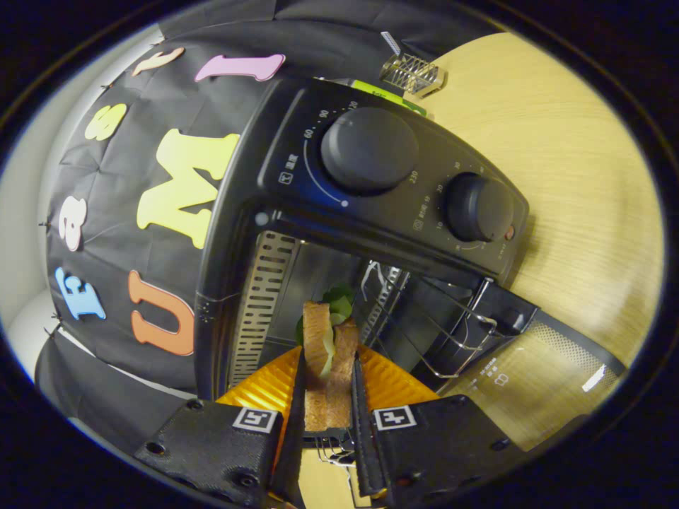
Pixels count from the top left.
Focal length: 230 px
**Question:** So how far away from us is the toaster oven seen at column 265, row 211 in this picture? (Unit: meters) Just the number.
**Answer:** 0.081

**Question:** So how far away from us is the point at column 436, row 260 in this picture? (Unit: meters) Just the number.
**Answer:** 0.100

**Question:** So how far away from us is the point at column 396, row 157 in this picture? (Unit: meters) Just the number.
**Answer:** 0.069

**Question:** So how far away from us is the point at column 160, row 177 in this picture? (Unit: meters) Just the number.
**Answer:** 0.470

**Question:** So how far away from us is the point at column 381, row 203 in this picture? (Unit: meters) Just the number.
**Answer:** 0.083

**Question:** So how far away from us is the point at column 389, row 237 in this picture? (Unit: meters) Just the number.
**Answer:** 0.090

